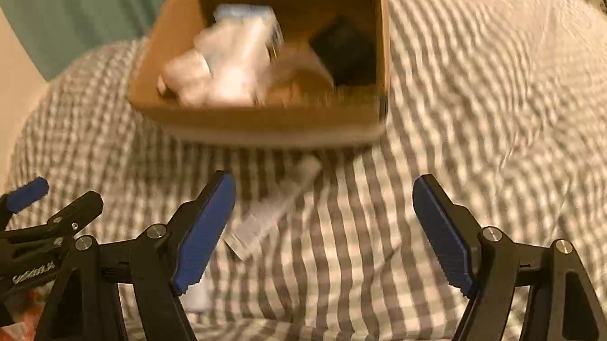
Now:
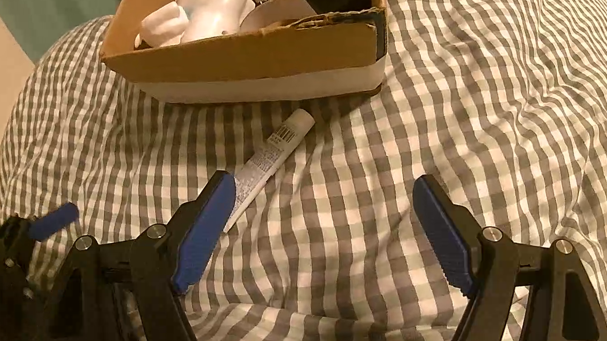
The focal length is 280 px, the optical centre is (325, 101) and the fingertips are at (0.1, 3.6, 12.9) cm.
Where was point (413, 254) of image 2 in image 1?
[401, 282]
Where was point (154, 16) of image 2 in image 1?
[178, 64]
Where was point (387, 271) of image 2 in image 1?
[379, 295]
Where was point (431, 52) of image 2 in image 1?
[427, 106]
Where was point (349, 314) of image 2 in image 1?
[347, 328]
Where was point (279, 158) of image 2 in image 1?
[290, 198]
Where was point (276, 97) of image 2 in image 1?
[288, 146]
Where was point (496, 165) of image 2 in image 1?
[477, 209]
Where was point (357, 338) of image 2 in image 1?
out of view
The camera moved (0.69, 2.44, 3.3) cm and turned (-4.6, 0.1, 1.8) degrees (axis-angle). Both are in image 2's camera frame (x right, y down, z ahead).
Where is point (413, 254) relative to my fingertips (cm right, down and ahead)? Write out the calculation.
In image 1: (401, 282)
Lens distortion: too large to triangulate
Estimated depth ≈ 13.8 cm
Right of the camera ≈ 5.1 cm
Down from the camera ≈ 8.9 cm
Offset = (right, down, depth) − fingertips = (5.1, 8.9, 13.8) − (0.1, 3.6, 12.9) = (5.0, 5.3, 0.9) cm
Would closing now pinch that exact spot? no
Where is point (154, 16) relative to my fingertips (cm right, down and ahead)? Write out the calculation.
In image 1: (178, 64)
Lens distortion: too large to triangulate
Estimated depth ≈ 20.2 cm
Right of the camera ≈ -14.9 cm
Down from the camera ≈ -7.4 cm
Offset = (right, down, depth) − fingertips = (-14.9, -7.4, 20.2) − (0.1, 3.6, 12.9) = (-15.0, -11.0, 7.3) cm
Would closing now pinch that exact spot? no
